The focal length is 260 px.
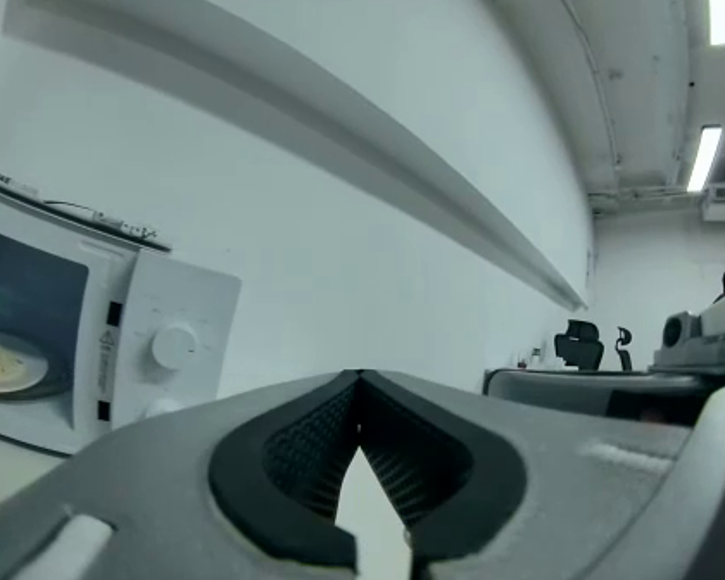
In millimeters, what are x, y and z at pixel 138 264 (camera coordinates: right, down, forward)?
(-185, -14, 178)

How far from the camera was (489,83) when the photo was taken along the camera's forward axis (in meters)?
0.887

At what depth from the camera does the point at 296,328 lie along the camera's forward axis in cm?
67.5

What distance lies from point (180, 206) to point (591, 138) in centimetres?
354.7

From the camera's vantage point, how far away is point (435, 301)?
101.7 centimetres

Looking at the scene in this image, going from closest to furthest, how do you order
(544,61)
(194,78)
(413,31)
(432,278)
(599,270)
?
1. (194,78)
2. (413,31)
3. (432,278)
4. (544,61)
5. (599,270)

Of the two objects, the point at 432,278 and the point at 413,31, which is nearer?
the point at 413,31

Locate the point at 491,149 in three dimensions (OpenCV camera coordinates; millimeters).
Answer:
(538, -568, 910)

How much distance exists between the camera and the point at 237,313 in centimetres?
58.0

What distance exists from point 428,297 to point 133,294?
0.921 meters

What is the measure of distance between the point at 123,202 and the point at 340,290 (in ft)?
1.871

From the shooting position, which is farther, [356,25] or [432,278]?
[432,278]

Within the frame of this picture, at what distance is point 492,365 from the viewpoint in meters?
1.426

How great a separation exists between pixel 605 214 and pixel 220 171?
503.8 centimetres

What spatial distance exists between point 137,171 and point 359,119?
56.0 cm

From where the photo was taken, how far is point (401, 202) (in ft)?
2.768

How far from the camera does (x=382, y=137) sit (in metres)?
0.676

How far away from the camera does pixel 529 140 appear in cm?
120.8

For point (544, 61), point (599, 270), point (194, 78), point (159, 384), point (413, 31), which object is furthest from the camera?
point (599, 270)

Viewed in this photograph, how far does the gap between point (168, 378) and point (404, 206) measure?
0.815m

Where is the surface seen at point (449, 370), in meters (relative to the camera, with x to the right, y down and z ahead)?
(0.387, 0.367, 1.141)

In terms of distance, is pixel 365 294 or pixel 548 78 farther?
pixel 548 78

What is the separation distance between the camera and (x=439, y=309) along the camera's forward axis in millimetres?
1035
